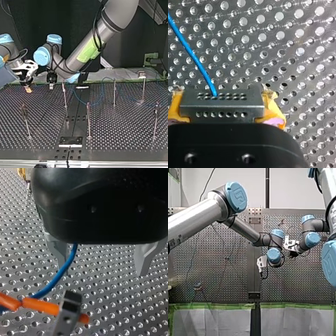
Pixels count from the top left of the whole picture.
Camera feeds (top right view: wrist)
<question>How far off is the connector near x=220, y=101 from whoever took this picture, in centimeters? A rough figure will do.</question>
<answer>12 cm</answer>
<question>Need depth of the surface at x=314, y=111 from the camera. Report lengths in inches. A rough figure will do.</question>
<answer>11 in</answer>
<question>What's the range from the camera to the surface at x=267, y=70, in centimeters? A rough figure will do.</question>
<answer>28 cm</answer>
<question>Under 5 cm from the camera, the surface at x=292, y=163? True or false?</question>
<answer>false</answer>
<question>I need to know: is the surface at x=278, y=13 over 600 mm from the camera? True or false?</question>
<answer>false</answer>
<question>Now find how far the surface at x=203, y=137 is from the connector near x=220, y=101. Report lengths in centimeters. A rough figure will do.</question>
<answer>4 cm</answer>
